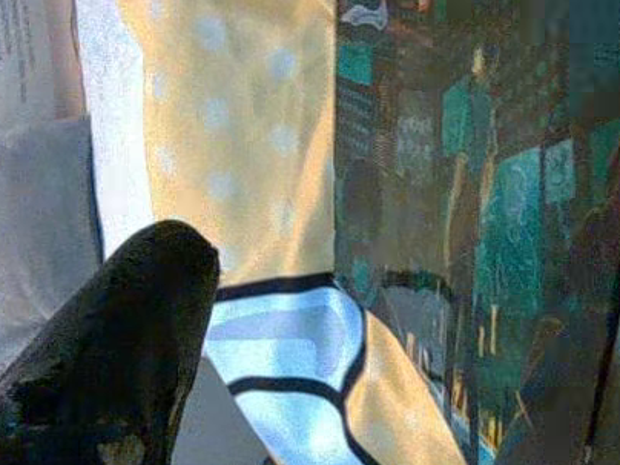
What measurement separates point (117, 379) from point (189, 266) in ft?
0.094

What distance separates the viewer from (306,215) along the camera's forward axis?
0.669 ft

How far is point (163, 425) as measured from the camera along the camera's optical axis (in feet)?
0.256

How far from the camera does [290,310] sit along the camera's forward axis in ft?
0.705

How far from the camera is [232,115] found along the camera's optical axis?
20.7 cm

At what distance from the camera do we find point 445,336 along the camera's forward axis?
0.126 metres

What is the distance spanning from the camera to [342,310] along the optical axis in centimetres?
20.0

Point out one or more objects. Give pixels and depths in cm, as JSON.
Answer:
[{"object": "yellow dotted blanket", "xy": [244, 45], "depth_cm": 20.0}, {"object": "dark picture book", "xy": [494, 155], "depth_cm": 9.4}]

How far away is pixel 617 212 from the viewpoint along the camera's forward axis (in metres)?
0.065

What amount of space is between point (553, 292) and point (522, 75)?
0.030m

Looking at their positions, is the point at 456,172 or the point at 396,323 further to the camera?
the point at 396,323

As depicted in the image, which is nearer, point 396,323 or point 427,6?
point 427,6

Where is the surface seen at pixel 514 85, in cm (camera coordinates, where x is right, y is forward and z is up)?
(2.9, 8.5, 2.1)

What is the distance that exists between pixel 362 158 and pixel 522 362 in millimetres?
84

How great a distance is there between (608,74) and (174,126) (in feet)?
0.583

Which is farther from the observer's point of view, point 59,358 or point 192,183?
point 192,183

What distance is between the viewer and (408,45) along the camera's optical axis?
126mm

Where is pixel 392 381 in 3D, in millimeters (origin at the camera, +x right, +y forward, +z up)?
(24, 182, -44)
